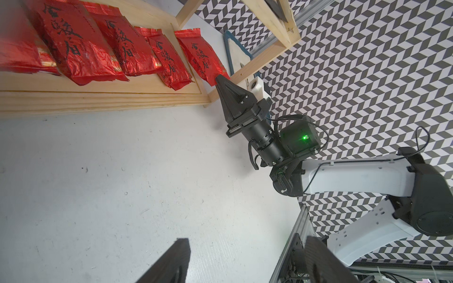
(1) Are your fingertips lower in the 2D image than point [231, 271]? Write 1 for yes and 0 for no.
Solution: 0.
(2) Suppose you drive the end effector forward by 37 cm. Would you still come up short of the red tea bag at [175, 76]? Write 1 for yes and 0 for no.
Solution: 0
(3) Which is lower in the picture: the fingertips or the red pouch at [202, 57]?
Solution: In the picture, the fingertips appear lower than the red pouch at [202, 57].
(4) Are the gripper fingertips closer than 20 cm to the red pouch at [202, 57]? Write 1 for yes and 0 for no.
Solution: 0
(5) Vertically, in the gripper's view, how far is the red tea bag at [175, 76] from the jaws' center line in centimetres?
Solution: 7.4 cm up in the tool frame.
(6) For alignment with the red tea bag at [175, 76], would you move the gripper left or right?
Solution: Going by the photo, left.
